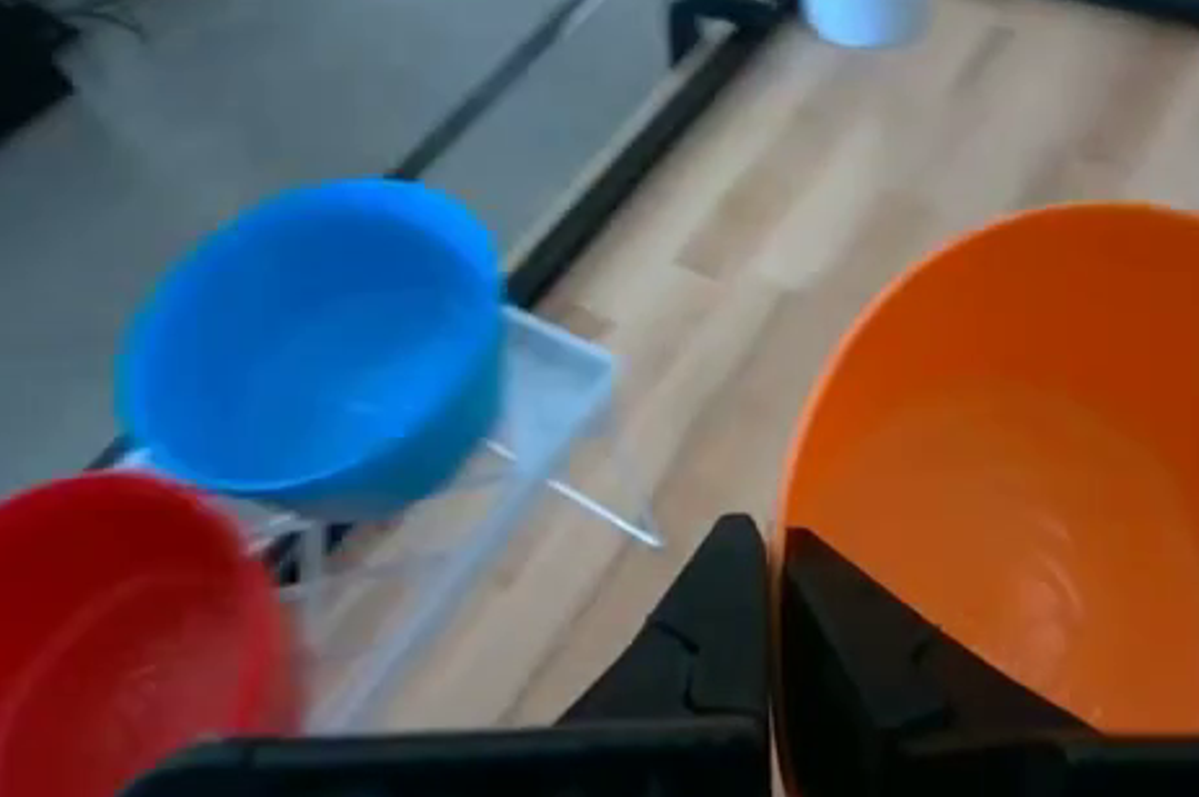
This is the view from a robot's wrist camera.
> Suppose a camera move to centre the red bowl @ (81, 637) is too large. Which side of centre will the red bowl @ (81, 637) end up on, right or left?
Right
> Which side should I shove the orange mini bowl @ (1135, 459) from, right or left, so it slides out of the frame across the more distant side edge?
Right
